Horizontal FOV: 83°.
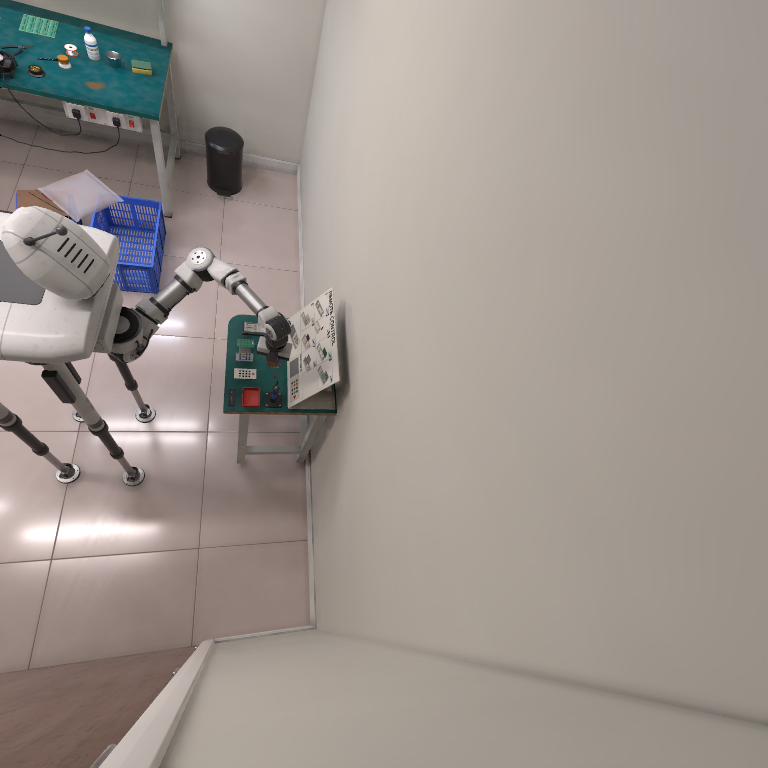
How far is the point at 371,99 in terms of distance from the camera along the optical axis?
1.482 m

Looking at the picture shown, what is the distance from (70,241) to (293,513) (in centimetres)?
167.2

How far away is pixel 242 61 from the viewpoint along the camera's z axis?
8.946 feet

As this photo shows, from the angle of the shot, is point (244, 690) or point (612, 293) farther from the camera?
point (244, 690)

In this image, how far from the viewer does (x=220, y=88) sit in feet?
9.363

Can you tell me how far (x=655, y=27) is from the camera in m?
0.446

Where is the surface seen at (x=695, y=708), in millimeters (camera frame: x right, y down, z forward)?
(276, 287, 380)

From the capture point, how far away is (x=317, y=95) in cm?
268.4

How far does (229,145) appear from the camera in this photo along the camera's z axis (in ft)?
9.395

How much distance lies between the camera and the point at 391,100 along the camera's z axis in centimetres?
127.1

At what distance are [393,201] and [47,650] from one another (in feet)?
7.270

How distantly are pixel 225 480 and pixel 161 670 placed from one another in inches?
46.35

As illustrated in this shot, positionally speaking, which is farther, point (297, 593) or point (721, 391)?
point (297, 593)

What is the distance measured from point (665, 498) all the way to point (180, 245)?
309.4 cm

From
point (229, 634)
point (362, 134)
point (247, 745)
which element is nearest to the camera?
point (247, 745)

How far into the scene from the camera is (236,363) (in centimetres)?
172.9

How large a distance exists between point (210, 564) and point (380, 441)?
1.383m

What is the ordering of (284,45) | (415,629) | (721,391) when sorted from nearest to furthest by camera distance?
(721,391), (415,629), (284,45)

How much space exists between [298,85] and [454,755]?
349.0 cm

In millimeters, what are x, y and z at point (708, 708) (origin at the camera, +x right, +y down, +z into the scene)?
(280, 280, 370)

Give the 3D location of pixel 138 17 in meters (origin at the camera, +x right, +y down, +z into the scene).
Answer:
(-1.411, -2.107, 2.471)

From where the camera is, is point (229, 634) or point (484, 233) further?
point (229, 634)

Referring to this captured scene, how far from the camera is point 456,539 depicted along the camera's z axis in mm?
797
